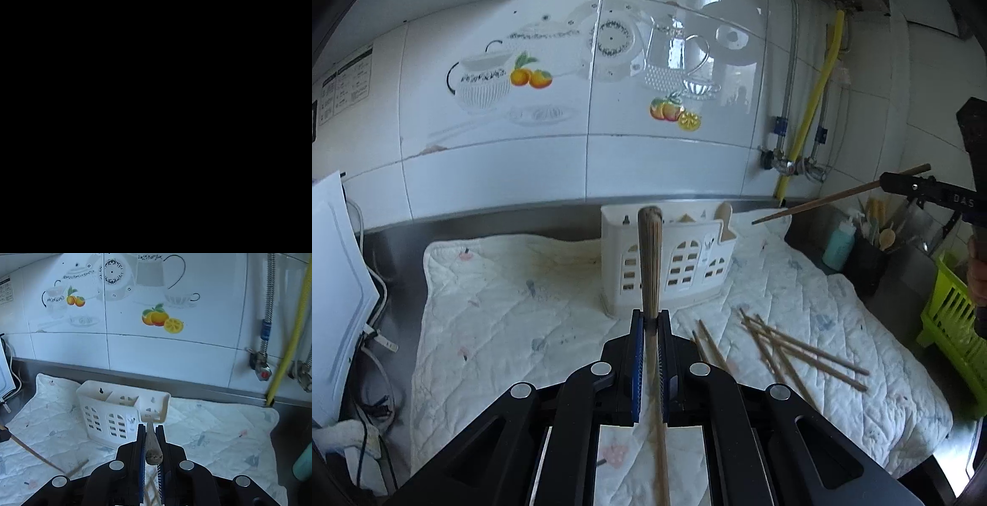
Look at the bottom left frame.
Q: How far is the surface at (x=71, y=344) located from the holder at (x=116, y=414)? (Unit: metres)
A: It's about 0.299 m.
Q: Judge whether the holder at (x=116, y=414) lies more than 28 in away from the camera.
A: nope
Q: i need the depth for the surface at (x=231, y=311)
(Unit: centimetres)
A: Estimated at 36.4 cm.
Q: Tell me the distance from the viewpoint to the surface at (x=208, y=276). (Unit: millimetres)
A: It's about 339 mm away.
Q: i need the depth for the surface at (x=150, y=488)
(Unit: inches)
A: Somewhere near 12.7 in.
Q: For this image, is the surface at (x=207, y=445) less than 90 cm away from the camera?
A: yep
